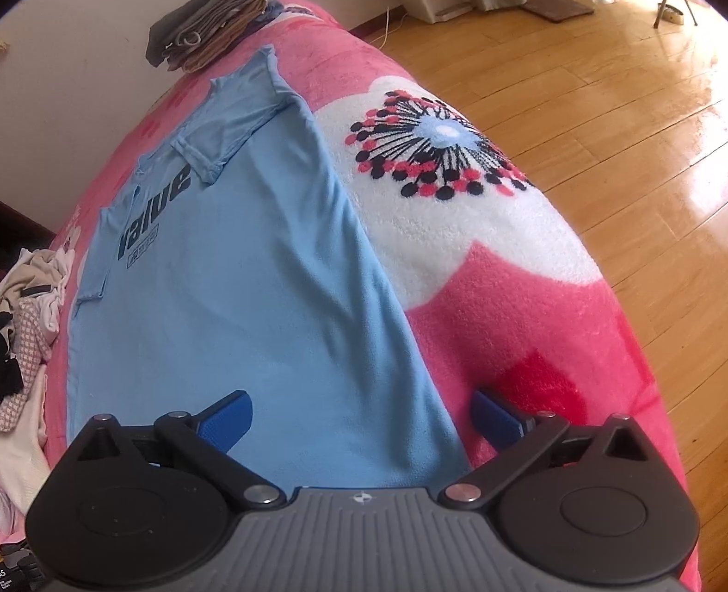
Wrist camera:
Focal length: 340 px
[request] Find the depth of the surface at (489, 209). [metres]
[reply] 0.168 m
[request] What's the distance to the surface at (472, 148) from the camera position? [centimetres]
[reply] 19.7 cm
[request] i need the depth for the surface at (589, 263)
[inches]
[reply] 6.3 in
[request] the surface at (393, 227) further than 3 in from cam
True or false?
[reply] true
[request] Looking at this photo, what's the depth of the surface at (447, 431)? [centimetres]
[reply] 13.3 cm
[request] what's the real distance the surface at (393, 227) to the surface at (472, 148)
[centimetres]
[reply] 7.8 cm
